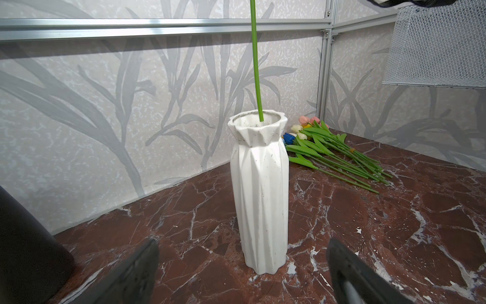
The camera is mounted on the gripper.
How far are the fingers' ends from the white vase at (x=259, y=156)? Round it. ~11 cm
